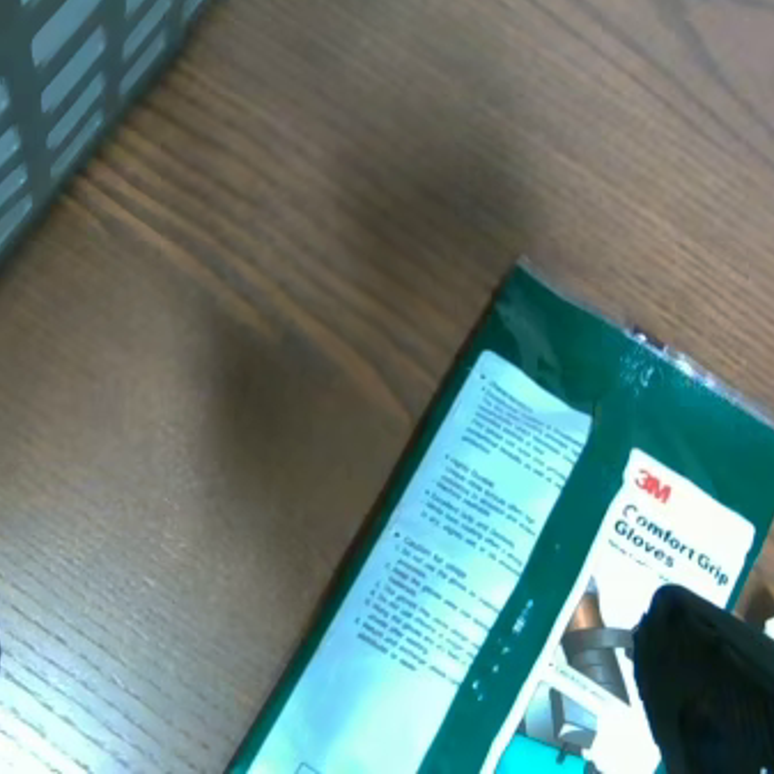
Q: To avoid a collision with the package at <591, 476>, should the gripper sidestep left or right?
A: Left.
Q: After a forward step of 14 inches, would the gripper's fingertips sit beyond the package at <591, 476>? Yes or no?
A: Yes.
